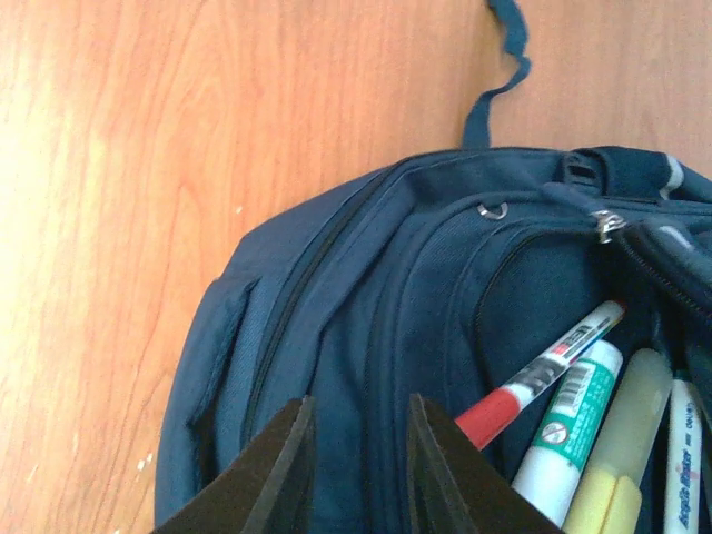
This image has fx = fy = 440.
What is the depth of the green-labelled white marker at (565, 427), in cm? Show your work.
True size ~ 2.1 cm
Opposite edges: (543, 419), (594, 439)
Size in the image = sqrt((594 - 543)**2 + (439 - 419)**2) = 55 px
Distance = focal length * true size / size in the image = 440 * 2.1 / 55 = 16.8 cm
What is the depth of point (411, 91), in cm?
27.9
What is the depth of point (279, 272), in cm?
17.8
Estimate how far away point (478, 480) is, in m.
0.060
